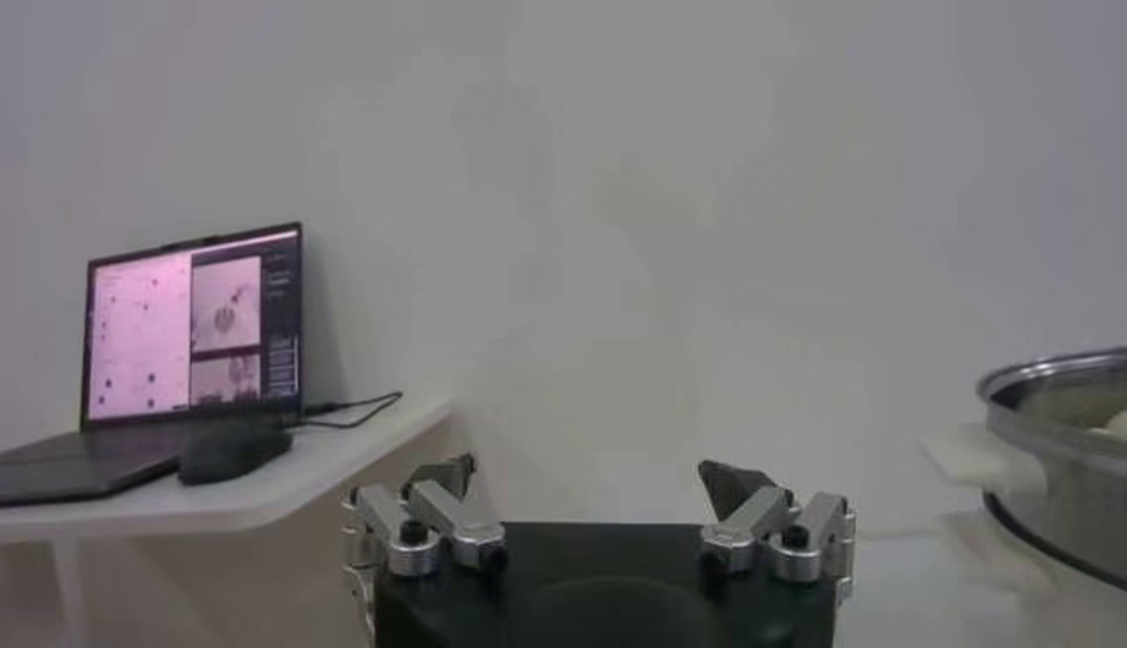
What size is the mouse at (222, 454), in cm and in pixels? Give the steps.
True size ~ 9.7 cm
Endpoints: (180, 465), (291, 437)
Apparent size = sqrt((291 - 180)**2 + (465 - 437)**2) = 114 px
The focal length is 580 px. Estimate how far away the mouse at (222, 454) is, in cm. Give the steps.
Depth = focal length * true size / apparent size = 580 * 9.7 / 114 = 49.4 cm
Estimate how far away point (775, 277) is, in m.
0.640
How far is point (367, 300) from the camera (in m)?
0.762
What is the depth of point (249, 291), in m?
0.764
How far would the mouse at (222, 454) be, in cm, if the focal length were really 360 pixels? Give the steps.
Depth = focal length * true size / apparent size = 360 * 9.7 / 114 = 30.6 cm
